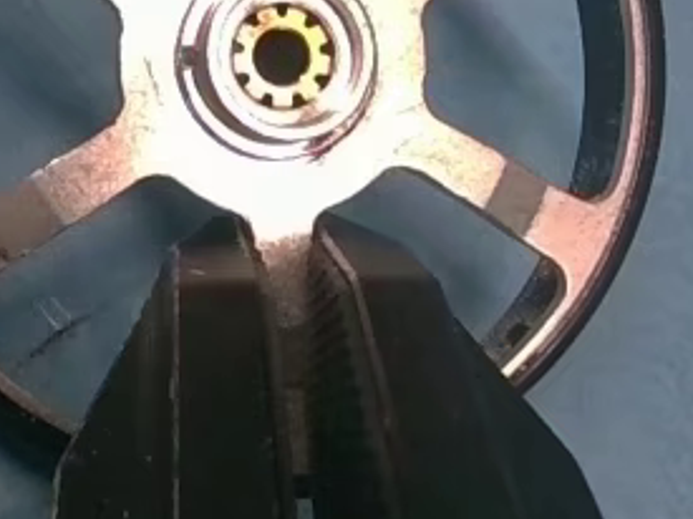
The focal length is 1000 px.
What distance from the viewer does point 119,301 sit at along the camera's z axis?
112mm

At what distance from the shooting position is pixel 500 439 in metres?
0.073

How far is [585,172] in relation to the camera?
11.1 centimetres

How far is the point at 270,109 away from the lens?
96 mm

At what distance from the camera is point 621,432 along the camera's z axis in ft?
0.460

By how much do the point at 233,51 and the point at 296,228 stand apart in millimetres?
18

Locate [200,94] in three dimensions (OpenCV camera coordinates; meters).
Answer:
(-0.014, -0.016, 0.094)

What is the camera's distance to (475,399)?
76 millimetres

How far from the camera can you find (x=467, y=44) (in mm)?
147

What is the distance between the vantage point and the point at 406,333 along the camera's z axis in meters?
0.080

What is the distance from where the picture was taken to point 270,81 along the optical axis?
0.314 ft

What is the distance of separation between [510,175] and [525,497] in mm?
42

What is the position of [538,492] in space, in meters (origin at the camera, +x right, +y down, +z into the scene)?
(0.012, 0.015, 0.071)

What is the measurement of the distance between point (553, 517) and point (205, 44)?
1.99 inches

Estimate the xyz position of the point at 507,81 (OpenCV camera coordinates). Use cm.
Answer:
(2.3, -2.6, 14.7)

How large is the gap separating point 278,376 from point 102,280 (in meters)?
0.043

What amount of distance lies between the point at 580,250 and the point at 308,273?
2.8 cm

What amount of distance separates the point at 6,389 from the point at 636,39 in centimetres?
7.3
